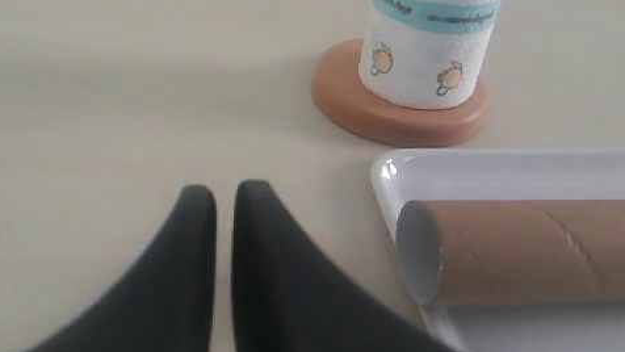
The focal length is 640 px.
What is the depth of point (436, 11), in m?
0.401
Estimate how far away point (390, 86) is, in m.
0.451
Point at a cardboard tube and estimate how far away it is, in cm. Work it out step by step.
Position in the image: (468, 252)
Edges: (521, 202), (522, 304)
Size in pixels = sqrt((522 - 521)^2 + (304 - 202)^2) = 102 px
Actual size ≈ 4.8 cm
Distance from the camera = focal length * actual size / size in pixels = 640 * 4.8 / 102 = 30.1 cm
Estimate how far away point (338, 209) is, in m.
0.392
